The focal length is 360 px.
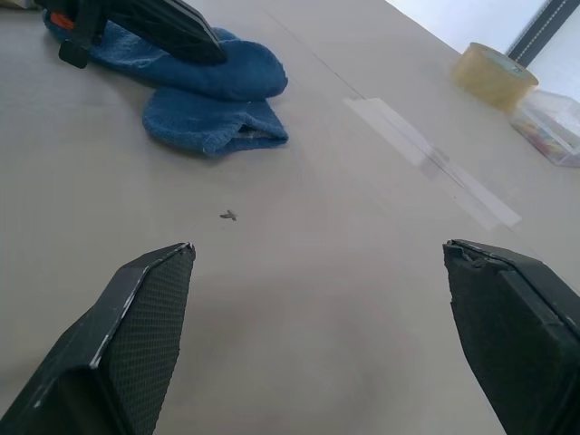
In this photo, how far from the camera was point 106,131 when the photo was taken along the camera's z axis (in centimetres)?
20.1

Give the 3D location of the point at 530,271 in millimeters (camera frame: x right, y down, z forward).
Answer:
(48, 11, 69)

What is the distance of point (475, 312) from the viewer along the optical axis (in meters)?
0.080

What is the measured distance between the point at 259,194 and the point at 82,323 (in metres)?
0.152

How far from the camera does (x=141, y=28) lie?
0.715 feet

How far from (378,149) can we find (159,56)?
0.179 meters

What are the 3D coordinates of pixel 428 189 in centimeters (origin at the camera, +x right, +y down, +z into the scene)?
(11.3, -2.2, 28.0)

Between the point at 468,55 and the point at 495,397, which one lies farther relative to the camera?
the point at 468,55

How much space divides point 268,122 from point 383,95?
7.17 inches

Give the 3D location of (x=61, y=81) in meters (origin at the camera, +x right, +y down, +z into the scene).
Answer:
(-0.137, -0.084, 0.216)

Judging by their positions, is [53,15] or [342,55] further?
[342,55]

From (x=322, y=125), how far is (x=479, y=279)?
227 mm

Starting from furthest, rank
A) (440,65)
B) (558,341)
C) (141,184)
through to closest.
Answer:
(440,65) → (141,184) → (558,341)

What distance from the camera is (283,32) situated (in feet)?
1.291

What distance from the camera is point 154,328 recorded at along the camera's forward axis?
0.238 ft

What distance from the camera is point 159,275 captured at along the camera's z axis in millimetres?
77

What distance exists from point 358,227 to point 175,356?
0.154 metres

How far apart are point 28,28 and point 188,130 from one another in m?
0.141

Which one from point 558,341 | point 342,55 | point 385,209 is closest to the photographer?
point 558,341

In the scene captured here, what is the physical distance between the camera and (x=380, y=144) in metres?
0.301

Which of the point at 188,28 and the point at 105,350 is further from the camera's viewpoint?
the point at 188,28

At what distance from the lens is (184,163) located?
0.205m

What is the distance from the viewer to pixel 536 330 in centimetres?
6.1
